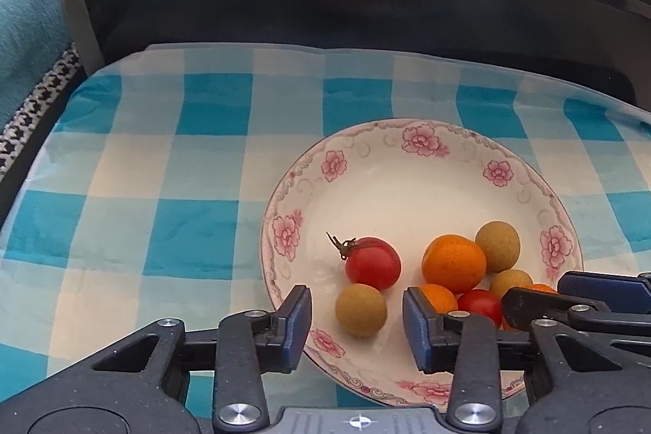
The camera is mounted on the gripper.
width of the small tan-yellow round fruit @ x=362, y=306 in scene:
2.5 cm
nearest pick (the small tan-yellow round fruit @ x=362, y=306, the blue-and-white checked cloth @ x=134, y=222):
the small tan-yellow round fruit
